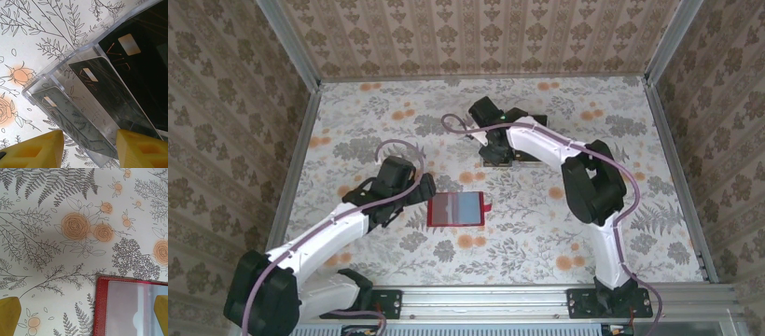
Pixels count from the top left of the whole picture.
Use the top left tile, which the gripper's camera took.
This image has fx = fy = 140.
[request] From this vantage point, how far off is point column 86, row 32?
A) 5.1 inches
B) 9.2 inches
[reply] A)
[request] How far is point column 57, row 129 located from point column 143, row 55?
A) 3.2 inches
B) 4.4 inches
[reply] B)
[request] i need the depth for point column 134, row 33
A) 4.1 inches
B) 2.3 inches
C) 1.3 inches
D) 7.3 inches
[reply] B)
